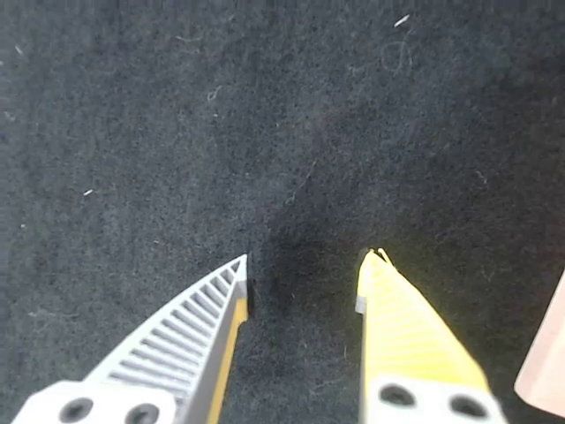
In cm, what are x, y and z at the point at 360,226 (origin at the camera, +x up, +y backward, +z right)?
(-0.7, -13.4, 2.9)

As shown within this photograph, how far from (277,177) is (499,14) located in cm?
8.4

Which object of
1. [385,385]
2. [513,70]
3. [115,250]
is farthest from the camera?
[115,250]

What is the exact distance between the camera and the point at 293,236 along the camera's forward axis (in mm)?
136

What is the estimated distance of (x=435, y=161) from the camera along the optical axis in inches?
5.06

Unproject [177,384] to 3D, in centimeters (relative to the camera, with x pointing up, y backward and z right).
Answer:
(-3.5, -7.9, -1.9)

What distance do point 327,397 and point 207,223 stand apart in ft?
0.24

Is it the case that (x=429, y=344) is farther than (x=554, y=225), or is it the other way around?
(x=554, y=225)

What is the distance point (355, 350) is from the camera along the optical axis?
13.8 centimetres

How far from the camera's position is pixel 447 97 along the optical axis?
4.96 inches

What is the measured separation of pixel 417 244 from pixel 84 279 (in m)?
0.12

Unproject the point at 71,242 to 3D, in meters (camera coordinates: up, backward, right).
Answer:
(-0.013, -0.145, -0.073)

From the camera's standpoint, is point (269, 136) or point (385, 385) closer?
point (385, 385)

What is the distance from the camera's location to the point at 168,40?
0.13m

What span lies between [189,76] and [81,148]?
4.6 cm

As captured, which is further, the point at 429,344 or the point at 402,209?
the point at 402,209

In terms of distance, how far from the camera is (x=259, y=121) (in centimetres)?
13.3

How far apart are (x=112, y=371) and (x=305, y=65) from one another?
0.10 m

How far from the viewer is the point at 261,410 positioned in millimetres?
144

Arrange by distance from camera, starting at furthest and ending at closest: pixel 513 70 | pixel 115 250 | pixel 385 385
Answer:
1. pixel 115 250
2. pixel 513 70
3. pixel 385 385

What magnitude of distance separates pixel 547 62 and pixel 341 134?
65 mm

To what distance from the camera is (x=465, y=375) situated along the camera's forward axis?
0.08m

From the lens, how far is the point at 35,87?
141 mm
